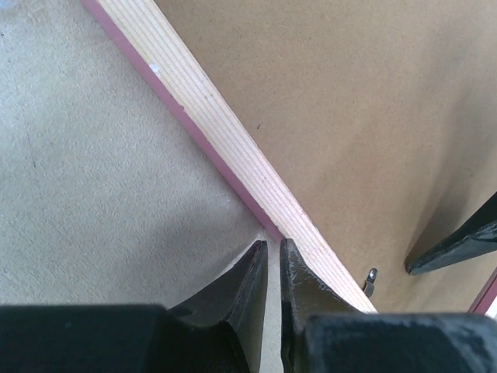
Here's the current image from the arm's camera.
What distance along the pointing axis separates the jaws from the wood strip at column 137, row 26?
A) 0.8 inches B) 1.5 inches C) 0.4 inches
B
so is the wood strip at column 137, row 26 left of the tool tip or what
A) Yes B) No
A
